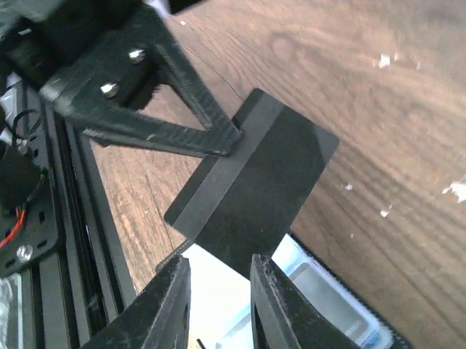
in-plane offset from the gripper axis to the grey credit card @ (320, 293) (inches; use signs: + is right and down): (3, 4)
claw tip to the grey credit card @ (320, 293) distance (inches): 5
